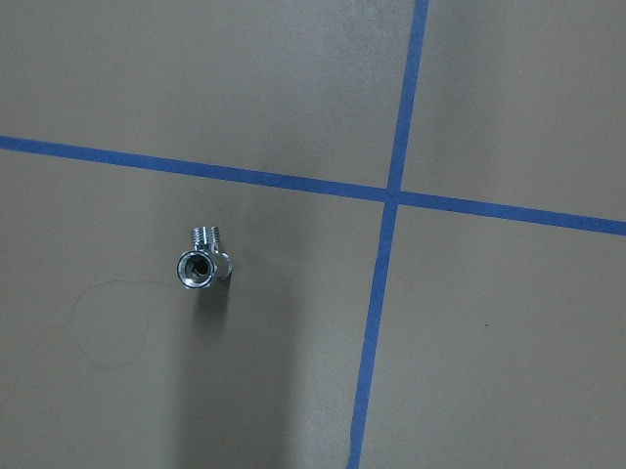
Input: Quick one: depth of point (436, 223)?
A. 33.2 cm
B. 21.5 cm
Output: A
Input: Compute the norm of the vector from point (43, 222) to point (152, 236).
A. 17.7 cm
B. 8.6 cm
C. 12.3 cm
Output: B
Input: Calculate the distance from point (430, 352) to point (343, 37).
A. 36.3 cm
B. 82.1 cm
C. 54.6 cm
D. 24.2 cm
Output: D
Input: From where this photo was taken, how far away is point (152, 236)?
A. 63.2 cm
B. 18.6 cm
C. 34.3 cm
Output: C
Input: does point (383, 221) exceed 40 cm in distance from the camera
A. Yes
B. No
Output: B
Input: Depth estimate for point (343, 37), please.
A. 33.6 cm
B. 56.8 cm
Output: A
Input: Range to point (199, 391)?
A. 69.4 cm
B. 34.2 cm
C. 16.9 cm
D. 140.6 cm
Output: B
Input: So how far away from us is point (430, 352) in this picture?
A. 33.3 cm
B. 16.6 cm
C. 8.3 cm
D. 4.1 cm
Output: A
